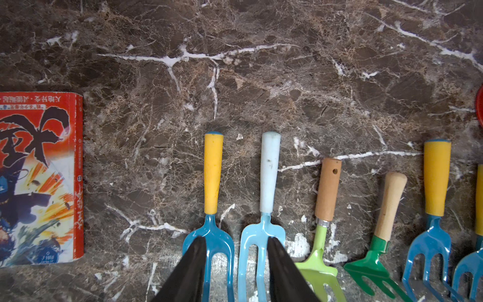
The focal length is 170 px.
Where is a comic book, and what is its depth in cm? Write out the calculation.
Location: (41, 117)
Endpoints: (41, 92), (41, 263)
Size in the image = 263 − 92 = 171 px
True size ≈ 20.3 cm
Distance from the camera = focal length × true size ÷ size in the image = 170 × 20.3 ÷ 171 = 20.2 cm
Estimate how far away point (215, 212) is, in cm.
22.7
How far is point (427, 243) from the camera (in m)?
0.244
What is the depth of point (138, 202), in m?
0.235
